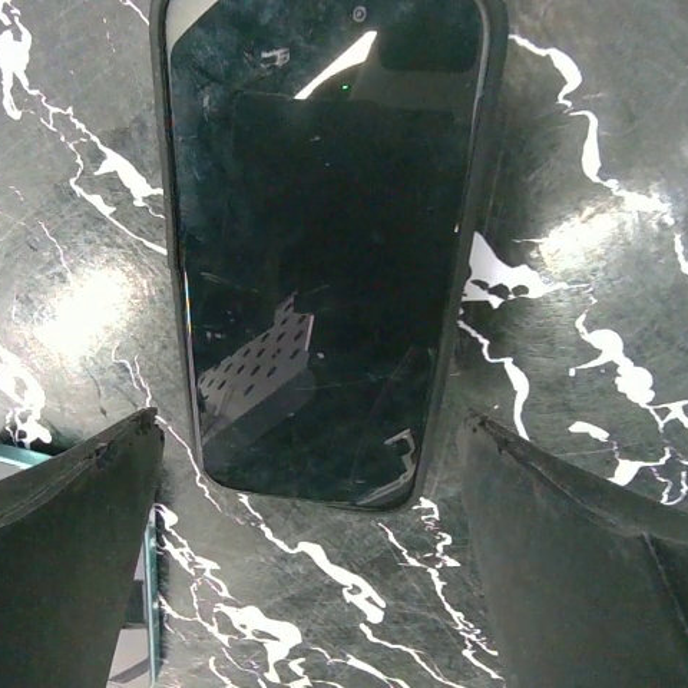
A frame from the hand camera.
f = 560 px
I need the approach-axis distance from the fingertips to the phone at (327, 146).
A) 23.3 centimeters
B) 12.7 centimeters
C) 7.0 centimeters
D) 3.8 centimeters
D)
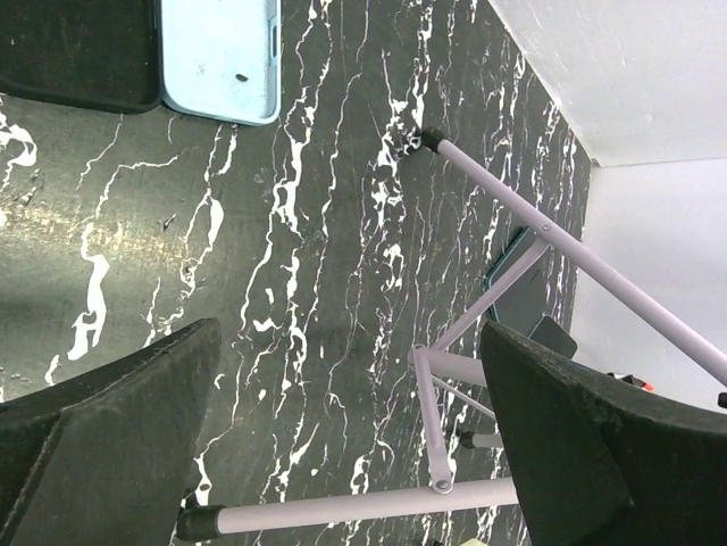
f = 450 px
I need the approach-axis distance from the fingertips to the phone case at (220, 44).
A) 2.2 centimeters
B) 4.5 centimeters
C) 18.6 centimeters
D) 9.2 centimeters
C)
